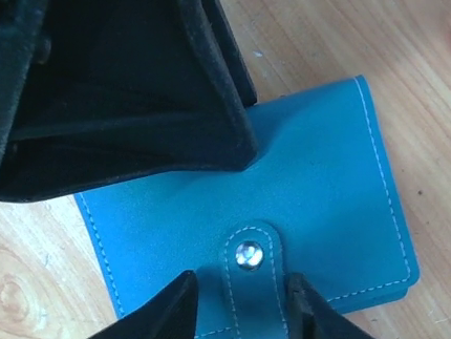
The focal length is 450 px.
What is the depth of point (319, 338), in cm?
8.8
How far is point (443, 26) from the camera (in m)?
0.158
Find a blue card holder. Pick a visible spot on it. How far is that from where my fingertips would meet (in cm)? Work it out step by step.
Where the fingertips would meet: at (243, 283), depth ≈ 14.9 cm
Blue card holder: at (306, 208), depth ≈ 14.9 cm
Forward = object depth - fingertip depth = 14.9 - 14.9 = 0.0 cm
Right of the fingertips ≈ 2.1 cm
Down from the fingertips ≈ -2.5 cm
Straight-line distance = √(forward² + right² + down²) = √(0.0² + 2.1² + (-2.5)²) = 3.3 cm
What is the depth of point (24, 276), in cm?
17.1
